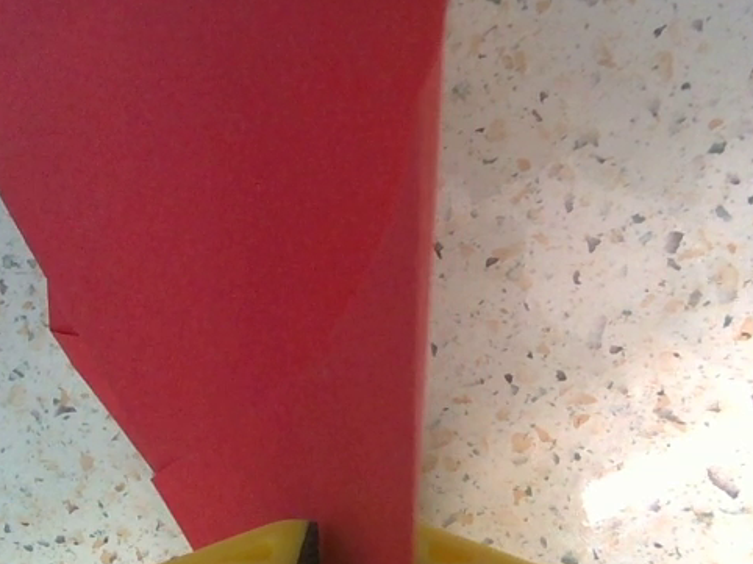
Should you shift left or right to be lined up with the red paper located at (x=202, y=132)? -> Left
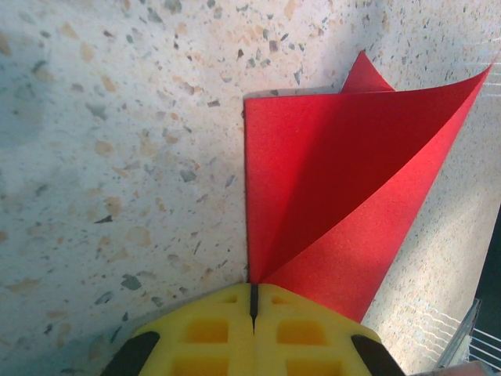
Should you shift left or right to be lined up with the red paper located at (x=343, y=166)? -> Right
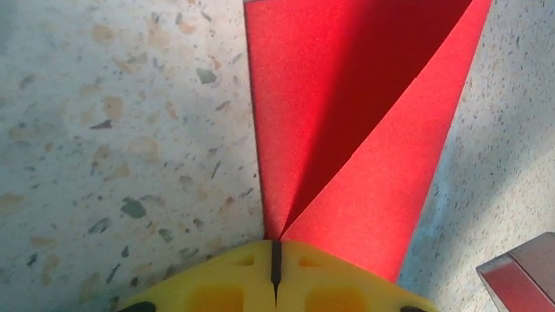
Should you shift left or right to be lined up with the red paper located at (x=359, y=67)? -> Right
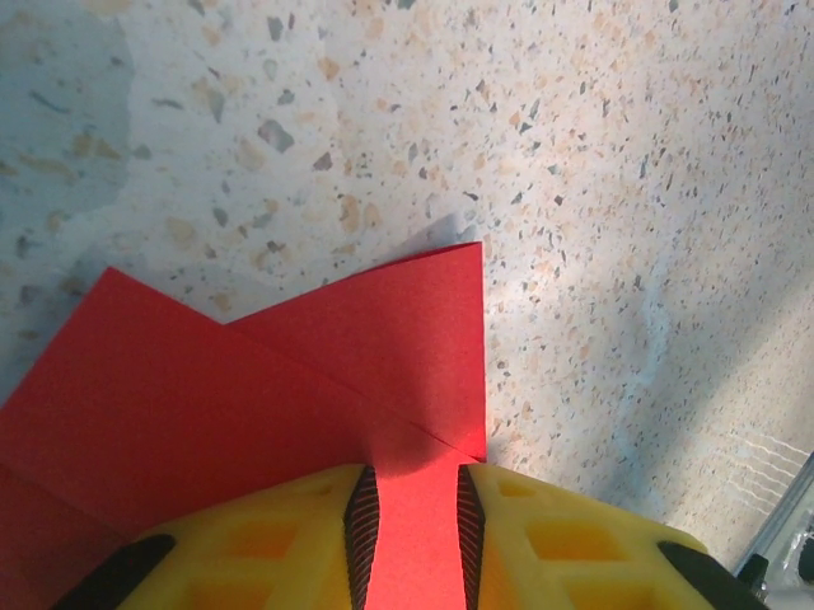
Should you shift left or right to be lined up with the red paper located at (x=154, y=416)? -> Left
